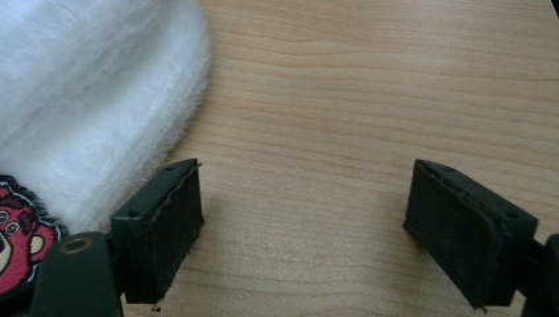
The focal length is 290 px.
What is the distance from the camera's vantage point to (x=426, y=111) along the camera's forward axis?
126 millimetres

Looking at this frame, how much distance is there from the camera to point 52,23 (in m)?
0.089

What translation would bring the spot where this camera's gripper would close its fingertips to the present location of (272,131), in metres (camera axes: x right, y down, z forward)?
(-0.012, -0.020, 0.010)

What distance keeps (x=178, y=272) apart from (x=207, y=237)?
0.014m

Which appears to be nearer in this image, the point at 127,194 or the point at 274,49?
the point at 127,194

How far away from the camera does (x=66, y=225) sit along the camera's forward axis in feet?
0.286

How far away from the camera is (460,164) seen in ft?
0.371

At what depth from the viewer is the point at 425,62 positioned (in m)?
0.141

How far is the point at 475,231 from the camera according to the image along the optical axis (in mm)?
64

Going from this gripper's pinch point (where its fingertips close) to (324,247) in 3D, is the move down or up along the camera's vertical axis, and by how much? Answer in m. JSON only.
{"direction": "down", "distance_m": 0.022}

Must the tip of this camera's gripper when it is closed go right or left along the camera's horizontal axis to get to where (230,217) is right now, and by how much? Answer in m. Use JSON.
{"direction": "left", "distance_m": 0.027}

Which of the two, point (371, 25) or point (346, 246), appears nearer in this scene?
point (346, 246)

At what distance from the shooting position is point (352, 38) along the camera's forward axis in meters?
0.150

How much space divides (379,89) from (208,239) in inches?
3.90

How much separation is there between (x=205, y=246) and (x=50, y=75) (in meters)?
0.073

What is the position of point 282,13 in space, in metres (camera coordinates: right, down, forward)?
(0.003, -0.082, 0.160)

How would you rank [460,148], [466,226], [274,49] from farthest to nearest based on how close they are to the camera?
[274,49] > [460,148] > [466,226]

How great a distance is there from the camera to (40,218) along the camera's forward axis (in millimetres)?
86

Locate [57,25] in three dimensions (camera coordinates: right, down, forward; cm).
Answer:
(-6.9, -4.2, 8.9)

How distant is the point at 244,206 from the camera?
105 mm

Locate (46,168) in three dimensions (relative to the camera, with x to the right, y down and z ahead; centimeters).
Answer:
(-7.5, 0.3, 9.2)

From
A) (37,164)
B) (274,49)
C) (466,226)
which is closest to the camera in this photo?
(466,226)

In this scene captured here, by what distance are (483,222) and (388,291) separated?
4.2cm

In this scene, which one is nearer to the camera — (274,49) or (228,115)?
(228,115)

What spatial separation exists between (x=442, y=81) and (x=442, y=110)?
0.059ft

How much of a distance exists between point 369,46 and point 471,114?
0.058 meters

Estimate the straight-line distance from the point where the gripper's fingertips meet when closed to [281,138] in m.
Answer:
0.020
